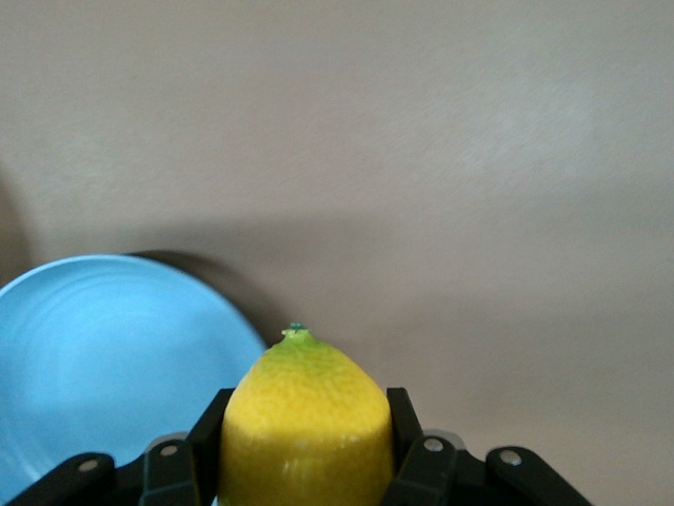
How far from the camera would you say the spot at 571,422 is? Maybe 25.7 cm.
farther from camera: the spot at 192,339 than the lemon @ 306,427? Yes
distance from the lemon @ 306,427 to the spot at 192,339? Looks like 15.0 cm.
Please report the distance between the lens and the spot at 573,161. Approximately 23.1 cm.
